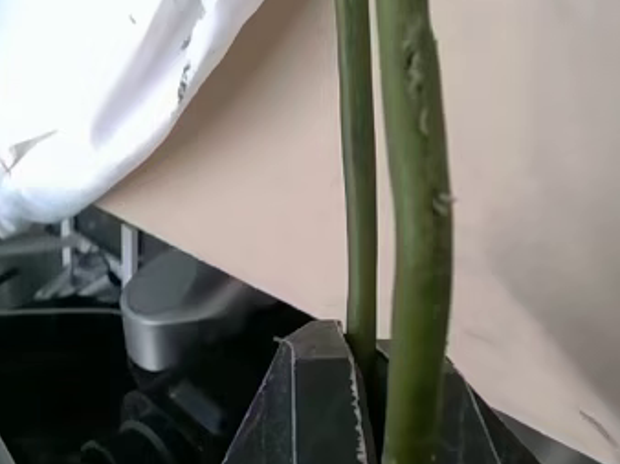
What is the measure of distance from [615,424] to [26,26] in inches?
10.19

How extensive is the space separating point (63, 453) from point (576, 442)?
0.276m

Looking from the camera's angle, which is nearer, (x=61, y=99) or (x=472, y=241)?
(x=472, y=241)

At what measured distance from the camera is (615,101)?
0.388 ft

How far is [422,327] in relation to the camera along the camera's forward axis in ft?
0.197

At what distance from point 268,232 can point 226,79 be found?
4.2 cm

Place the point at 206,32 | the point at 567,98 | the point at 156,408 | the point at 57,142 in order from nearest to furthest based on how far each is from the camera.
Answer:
the point at 567,98, the point at 206,32, the point at 57,142, the point at 156,408

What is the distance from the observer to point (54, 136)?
27.3cm

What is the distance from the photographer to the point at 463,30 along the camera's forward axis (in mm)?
138

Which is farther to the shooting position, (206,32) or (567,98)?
(206,32)

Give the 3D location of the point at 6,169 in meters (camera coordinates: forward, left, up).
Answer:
(0.309, 0.128, 0.026)

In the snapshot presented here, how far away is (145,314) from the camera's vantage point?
0.457 meters

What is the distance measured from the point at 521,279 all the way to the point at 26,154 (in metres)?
0.223

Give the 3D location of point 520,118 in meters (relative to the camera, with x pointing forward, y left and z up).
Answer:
(0.131, -0.037, 0.020)

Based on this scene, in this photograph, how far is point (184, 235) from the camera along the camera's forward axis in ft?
0.732

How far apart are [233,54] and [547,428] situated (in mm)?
119

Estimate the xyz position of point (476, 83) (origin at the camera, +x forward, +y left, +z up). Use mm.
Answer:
(137, -31, 27)

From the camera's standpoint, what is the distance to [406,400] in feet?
0.202

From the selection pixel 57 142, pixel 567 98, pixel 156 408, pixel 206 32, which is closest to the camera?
pixel 567 98

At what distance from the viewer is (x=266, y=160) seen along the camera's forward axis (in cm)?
18.8

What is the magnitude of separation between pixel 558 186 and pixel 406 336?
0.077 metres

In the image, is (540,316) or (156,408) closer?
(540,316)

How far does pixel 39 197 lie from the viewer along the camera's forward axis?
0.286m
